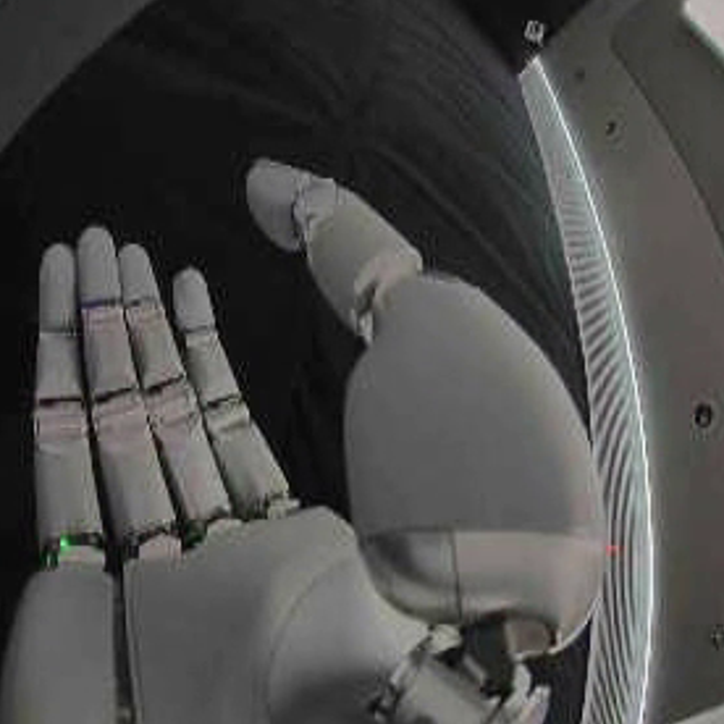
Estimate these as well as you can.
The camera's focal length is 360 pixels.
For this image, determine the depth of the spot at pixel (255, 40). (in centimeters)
88.6 centimeters
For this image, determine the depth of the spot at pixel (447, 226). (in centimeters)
119.6 centimeters
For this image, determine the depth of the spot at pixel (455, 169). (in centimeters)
132.3 centimeters
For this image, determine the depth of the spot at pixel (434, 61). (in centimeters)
148.9 centimeters
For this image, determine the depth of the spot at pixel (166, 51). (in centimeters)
70.0 centimeters
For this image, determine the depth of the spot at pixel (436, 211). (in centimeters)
118.1 centimeters
